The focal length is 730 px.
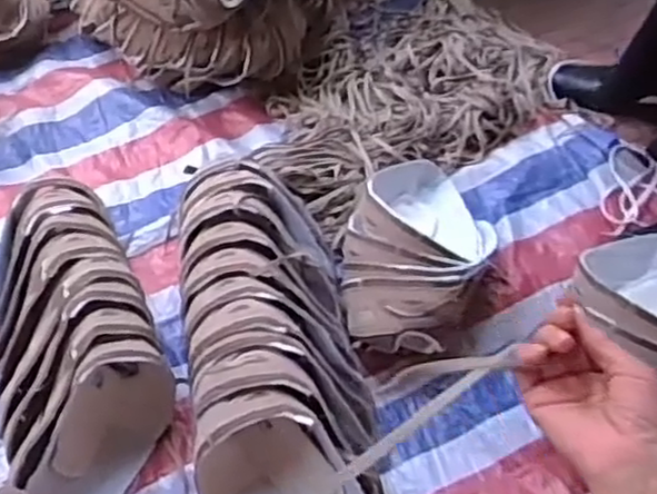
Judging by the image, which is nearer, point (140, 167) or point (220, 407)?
point (220, 407)

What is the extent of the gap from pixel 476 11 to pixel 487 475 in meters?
0.96

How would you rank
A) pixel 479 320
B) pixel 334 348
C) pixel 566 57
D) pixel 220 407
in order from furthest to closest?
pixel 566 57, pixel 479 320, pixel 334 348, pixel 220 407

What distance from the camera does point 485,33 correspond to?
1543 millimetres

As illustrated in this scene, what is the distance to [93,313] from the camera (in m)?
0.93

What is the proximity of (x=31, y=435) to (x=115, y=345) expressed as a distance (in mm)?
145

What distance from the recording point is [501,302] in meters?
1.20

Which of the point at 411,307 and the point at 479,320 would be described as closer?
the point at 411,307

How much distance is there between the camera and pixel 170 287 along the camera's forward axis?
113.0cm

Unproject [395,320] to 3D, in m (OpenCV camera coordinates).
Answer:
(0.078, 0.092, 1.049)

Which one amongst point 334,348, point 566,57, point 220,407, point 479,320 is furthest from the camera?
point 566,57

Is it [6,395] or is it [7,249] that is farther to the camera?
[7,249]

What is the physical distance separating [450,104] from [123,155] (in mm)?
593

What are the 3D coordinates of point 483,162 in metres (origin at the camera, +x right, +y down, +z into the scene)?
(0.260, -0.156, 1.378)

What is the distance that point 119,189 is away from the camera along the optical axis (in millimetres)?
1256

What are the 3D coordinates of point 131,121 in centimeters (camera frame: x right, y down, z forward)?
(-36.9, -23.3, 132.3)

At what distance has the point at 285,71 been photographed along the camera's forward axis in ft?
4.71

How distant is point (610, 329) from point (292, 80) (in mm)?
699

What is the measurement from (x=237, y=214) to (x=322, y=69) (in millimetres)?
497

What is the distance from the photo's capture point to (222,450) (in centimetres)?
98.9

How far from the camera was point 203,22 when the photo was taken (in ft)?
3.94

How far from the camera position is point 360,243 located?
3.582 feet

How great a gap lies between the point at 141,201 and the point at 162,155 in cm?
10.6
